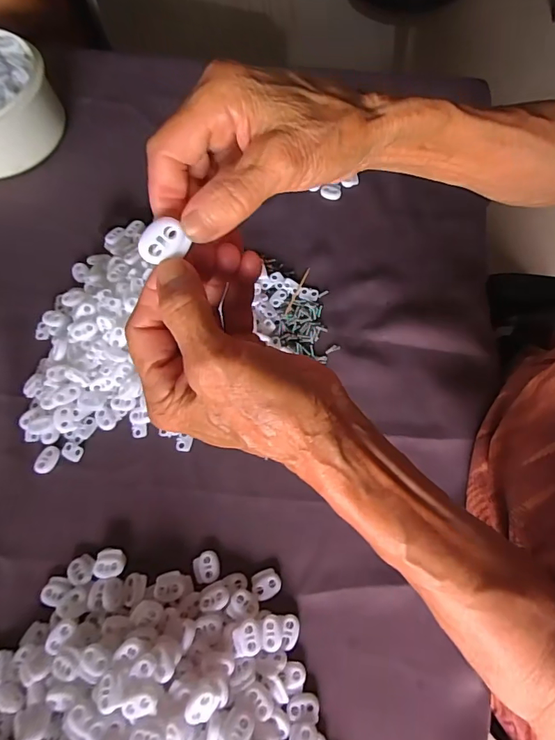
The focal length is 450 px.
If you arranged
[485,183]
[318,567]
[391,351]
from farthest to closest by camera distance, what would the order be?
[391,351], [318,567], [485,183]

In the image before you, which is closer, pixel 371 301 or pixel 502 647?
pixel 502 647

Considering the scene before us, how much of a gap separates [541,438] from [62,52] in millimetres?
693

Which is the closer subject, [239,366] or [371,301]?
[239,366]

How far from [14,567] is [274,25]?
7.861 feet

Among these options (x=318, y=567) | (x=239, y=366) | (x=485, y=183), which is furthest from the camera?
(x=318, y=567)

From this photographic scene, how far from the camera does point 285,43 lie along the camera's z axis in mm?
2053

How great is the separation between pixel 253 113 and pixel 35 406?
1.134 ft

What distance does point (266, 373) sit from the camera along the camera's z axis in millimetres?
192

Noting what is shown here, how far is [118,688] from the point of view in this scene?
325 millimetres

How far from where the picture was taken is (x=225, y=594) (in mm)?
359

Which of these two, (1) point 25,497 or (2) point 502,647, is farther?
(1) point 25,497

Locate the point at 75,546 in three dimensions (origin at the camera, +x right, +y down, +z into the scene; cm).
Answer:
(-15.0, 13.2, 39.8)

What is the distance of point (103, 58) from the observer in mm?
582

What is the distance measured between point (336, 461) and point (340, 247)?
0.976ft

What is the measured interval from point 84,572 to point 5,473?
0.111 m

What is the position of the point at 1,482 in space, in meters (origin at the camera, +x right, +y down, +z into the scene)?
(-0.218, 0.085, 0.420)

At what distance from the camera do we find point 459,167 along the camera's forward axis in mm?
251

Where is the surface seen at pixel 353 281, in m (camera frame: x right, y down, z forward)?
(0.082, -0.093, 0.435)

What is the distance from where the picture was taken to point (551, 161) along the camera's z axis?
26.1cm

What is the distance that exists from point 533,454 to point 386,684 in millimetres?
194

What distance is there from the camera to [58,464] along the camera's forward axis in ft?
1.380

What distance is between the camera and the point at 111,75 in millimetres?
569
